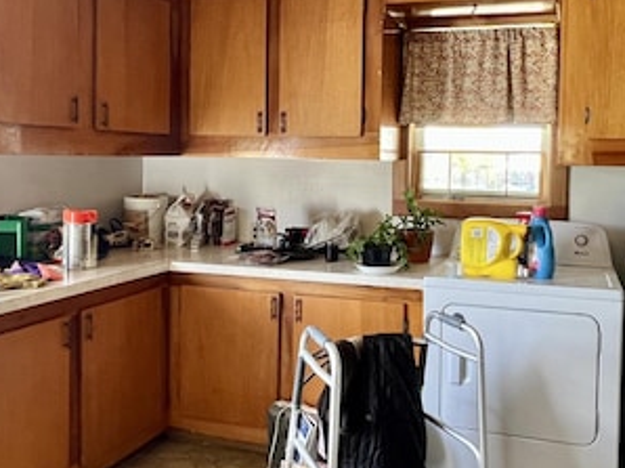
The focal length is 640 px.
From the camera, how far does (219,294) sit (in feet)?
9.70

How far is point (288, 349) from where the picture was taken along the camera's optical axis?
113 inches

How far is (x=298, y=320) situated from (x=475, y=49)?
1.49 metres

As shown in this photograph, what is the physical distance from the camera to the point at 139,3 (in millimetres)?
2946

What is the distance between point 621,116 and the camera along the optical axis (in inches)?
92.5

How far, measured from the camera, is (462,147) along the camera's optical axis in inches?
122

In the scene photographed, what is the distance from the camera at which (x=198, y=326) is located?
119 inches

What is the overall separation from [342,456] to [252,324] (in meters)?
1.03

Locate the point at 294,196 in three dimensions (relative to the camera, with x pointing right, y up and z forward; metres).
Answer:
(-0.08, 0.20, 3.37)

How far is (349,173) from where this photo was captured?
3.24 metres

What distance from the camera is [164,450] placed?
10.2 feet

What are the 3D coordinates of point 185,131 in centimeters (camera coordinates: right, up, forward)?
(-63, 53, 329)

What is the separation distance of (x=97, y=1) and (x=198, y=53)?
1.95 ft

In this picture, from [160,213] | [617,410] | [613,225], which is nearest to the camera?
[617,410]

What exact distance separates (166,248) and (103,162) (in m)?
0.57

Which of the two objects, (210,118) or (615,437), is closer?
(615,437)

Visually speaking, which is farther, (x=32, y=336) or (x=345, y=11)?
(x=345, y=11)

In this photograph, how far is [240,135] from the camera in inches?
124

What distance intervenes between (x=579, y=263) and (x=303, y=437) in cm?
141

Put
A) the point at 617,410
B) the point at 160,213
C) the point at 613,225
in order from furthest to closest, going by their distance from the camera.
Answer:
1. the point at 160,213
2. the point at 613,225
3. the point at 617,410

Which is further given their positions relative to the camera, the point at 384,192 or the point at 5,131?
the point at 384,192

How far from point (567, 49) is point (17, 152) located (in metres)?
2.12

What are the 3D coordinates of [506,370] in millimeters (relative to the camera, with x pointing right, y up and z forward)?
(716, -495, 2330)
